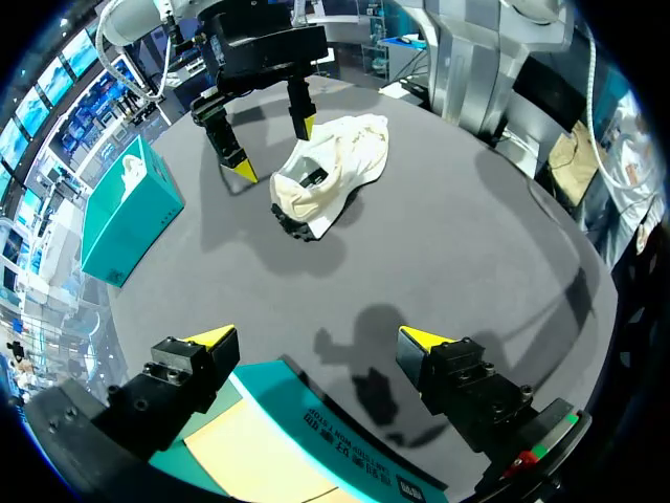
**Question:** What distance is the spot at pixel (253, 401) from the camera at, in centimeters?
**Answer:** 14.4 centimeters

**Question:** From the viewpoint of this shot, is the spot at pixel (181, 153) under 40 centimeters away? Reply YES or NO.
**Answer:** NO

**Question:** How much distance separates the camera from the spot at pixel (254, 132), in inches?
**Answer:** 19.9 inches

